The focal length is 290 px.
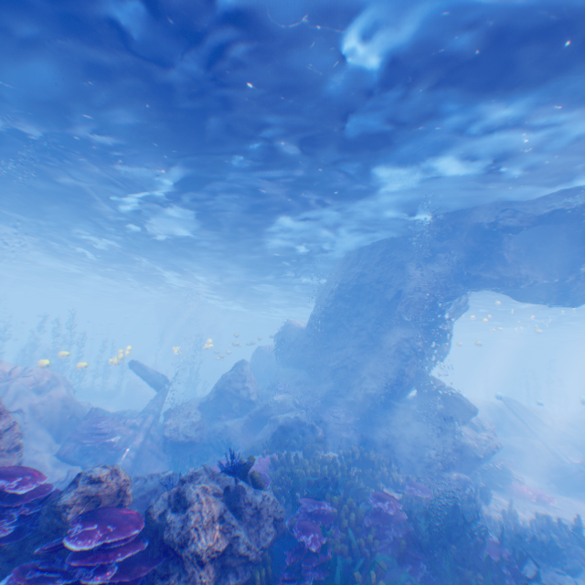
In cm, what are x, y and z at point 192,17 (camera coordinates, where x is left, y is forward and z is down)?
(221, 645, -606)

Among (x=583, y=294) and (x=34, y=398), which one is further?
(x=583, y=294)

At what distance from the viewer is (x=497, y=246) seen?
13.1m

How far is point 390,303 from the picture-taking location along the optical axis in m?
16.8

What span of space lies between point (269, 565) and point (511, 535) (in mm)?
10094

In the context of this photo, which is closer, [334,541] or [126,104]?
[334,541]

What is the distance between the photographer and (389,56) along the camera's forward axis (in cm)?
688

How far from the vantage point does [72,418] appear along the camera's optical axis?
44.3 ft

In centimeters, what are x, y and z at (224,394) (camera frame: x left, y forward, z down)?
(422, 1811, 631)

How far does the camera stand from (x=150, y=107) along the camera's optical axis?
9000mm

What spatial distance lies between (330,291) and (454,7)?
1476cm

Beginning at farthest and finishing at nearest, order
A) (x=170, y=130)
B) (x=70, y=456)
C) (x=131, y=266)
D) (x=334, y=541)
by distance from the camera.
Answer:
(x=131, y=266)
(x=70, y=456)
(x=170, y=130)
(x=334, y=541)

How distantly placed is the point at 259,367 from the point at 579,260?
22469 millimetres

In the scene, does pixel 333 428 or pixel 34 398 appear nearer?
pixel 34 398

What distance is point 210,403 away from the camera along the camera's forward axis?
60.4ft

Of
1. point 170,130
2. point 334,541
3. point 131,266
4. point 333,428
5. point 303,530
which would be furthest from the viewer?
point 131,266

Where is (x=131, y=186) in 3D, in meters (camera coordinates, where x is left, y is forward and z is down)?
(7.53, 13.65, -4.97)

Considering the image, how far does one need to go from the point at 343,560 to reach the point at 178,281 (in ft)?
103

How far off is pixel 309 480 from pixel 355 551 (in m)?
2.38

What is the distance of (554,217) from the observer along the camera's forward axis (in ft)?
36.2

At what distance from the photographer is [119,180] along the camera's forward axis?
43.5 ft

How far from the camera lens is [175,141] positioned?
10391 mm

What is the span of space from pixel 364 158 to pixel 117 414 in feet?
51.3
